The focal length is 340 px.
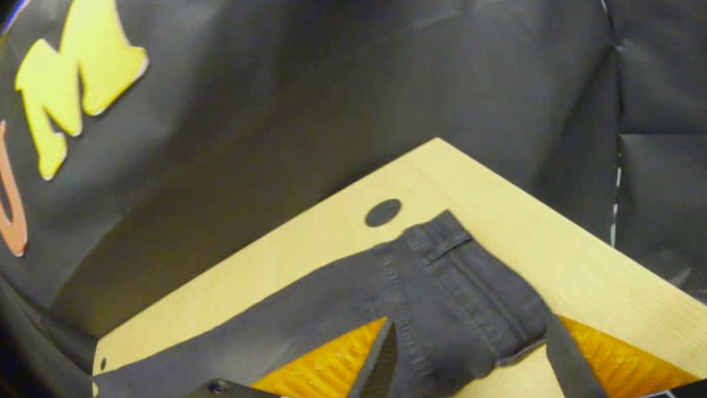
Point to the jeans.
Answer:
(453, 303)

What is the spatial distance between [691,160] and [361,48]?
0.652 m

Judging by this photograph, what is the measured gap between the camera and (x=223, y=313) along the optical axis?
386mm

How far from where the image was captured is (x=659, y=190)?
1.581ft

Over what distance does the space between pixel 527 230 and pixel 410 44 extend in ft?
1.185

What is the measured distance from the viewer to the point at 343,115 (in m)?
0.482

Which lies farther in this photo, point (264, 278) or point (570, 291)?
point (264, 278)

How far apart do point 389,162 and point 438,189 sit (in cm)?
18.6

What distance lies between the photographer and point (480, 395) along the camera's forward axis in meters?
0.151

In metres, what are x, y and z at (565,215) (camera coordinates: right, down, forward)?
(0.428, 0.042, 0.582)

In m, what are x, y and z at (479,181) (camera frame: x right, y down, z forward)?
(0.128, -0.020, 0.325)

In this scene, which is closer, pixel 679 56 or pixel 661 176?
pixel 679 56

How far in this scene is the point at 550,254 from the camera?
0.196m

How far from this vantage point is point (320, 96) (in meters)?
0.463

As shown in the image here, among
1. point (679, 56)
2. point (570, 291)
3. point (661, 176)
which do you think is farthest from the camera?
point (661, 176)

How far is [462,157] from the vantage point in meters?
0.393

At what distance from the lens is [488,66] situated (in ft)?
1.472

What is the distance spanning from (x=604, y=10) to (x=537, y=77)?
21.6cm
